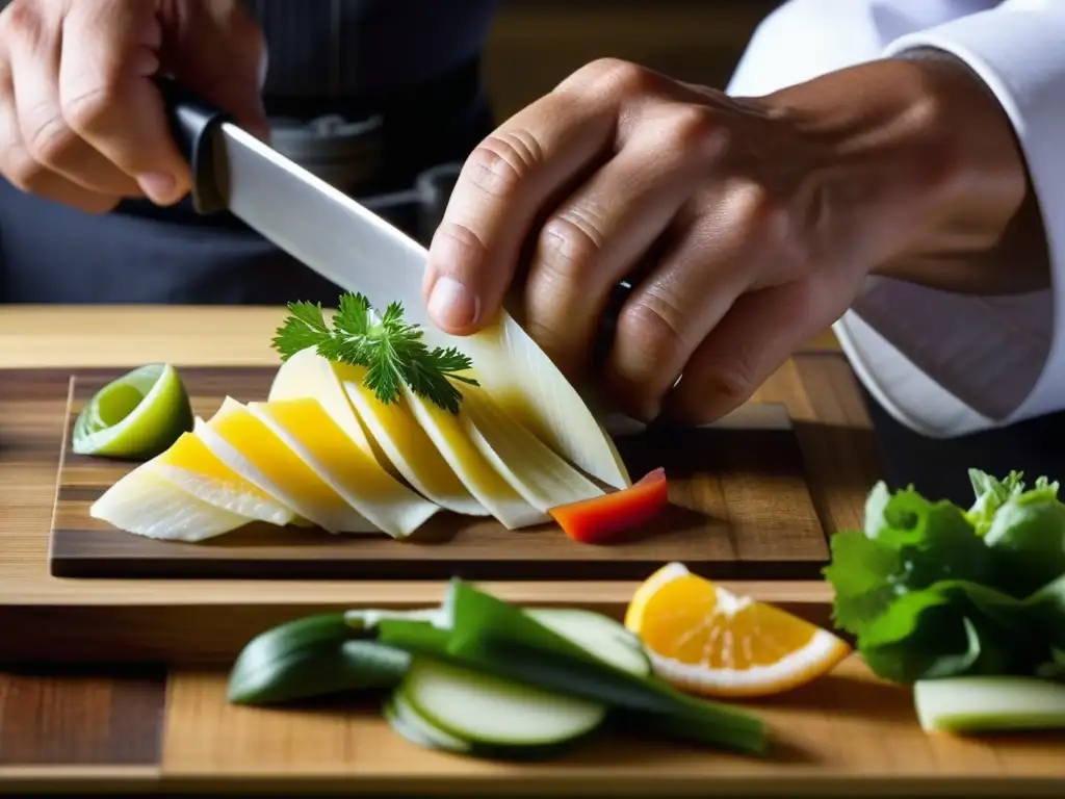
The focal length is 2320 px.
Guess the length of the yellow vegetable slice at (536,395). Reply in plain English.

I'd say 10.7cm.

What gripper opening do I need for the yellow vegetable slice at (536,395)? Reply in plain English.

2.5cm or so.

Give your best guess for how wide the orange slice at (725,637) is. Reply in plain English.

Best guess: 3.5cm.

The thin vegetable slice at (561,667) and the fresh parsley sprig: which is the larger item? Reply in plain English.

The thin vegetable slice is bigger in reality.

